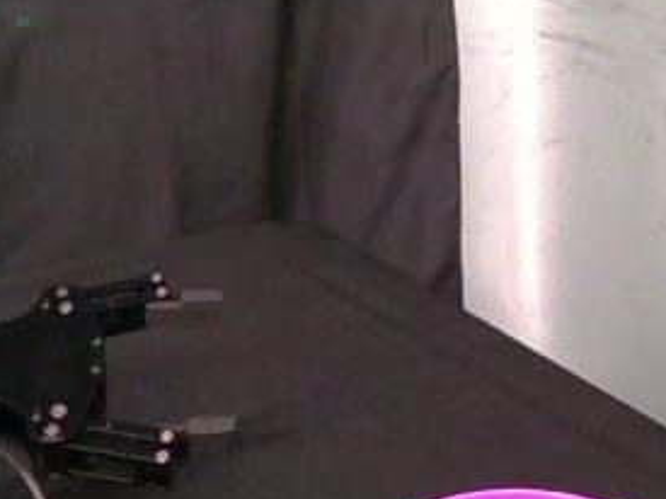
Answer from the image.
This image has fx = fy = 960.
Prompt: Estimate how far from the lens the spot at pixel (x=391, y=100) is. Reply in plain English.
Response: Estimated at 94.3 centimetres.

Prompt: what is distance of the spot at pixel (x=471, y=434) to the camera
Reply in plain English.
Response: 55.3 centimetres or so.

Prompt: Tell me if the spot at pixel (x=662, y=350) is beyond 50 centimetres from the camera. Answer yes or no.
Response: Yes.

